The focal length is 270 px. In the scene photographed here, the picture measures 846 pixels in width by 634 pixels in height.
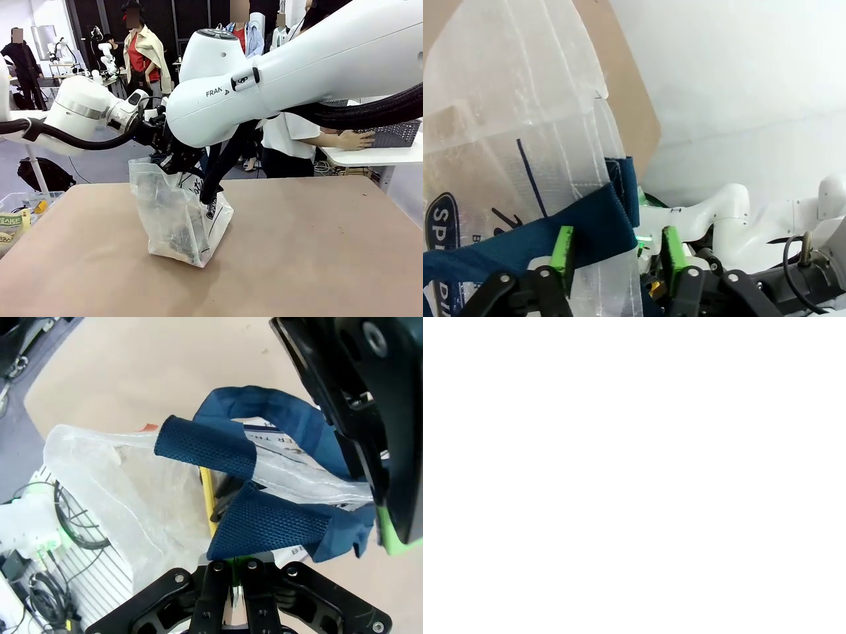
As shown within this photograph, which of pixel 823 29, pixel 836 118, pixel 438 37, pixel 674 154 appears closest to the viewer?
pixel 438 37

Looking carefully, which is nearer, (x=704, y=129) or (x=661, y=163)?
(x=704, y=129)

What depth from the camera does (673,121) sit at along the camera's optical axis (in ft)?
4.221

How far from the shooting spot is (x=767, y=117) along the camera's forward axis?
1096 millimetres

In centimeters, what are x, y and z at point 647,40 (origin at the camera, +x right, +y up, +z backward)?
(5.7, 48.9, -104.5)

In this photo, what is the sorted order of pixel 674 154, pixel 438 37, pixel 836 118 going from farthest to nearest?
pixel 674 154 → pixel 836 118 → pixel 438 37

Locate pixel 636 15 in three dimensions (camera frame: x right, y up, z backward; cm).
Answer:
(1.2, 58.0, -98.6)

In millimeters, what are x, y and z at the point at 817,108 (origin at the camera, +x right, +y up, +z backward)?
(796, 214, -962)

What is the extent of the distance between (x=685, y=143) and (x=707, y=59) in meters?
0.476

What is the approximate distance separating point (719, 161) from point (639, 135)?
2.497ft

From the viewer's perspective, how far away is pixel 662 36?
1.013m

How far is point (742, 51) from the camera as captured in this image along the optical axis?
0.926 metres

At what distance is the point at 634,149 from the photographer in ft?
2.293

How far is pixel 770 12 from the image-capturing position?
2.524 ft

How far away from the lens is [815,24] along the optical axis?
725mm

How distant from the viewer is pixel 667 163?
1.476 metres

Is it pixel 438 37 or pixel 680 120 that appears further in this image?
pixel 680 120

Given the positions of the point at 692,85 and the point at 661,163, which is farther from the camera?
the point at 661,163

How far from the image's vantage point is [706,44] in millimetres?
964

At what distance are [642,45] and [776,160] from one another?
0.836m

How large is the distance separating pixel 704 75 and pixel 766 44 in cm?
29.5

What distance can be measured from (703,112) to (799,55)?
1.682 feet

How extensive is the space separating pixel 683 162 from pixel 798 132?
62.0 cm
